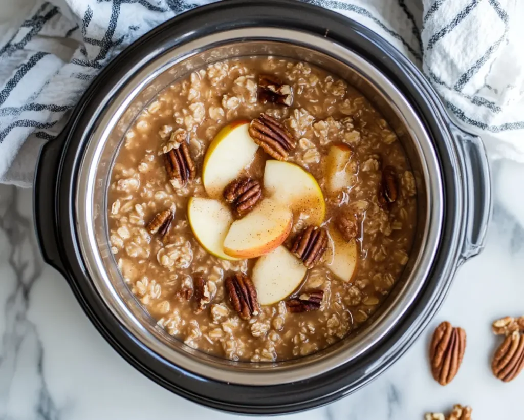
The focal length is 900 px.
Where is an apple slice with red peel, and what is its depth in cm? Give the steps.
Pixel: (227, 156)
Opposite edges: (208, 194), (246, 120)
Span in the image = sqrt((246 - 208)^2 + (194 - 120)^2) = 83 px
True span ≈ 4.7 cm
Distance from the camera = focal length * true span / span in the image = 900 * 4.7 / 83 = 51.0 cm
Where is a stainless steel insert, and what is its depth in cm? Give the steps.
Pixel: (181, 66)
Opposite edges: (77, 205), (441, 184)
Span in the image = sqrt((441 - 77)^2 + (205 - 184)^2) = 365 px
True span ≈ 19.2 cm
Distance from the camera = focal length * true span / span in the image = 900 * 19.2 / 365 = 47.3 cm
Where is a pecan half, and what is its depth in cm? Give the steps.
Pixel: (446, 352)
Opposite edges: (441, 384), (451, 324)
Span in the image = sqrt((451 - 441)^2 + (384 - 324)^2) = 61 px
True span ≈ 3.6 cm
Distance from the camera = focal length * true span / span in the image = 900 * 3.6 / 61 = 53.1 cm
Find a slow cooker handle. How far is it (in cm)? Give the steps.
Pixel: (47, 202)
Opposite edges: (47, 142), (48, 263)
Span in the image = sqrt((48 - 47)^2 + (263 - 142)^2) = 121 px
True span ≈ 6.4 cm
Distance from the camera = focal length * true span / span in the image = 900 * 6.4 / 121 = 47.6 cm
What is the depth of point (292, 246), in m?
0.51
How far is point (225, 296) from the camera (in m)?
0.51
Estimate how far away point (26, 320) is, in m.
0.54
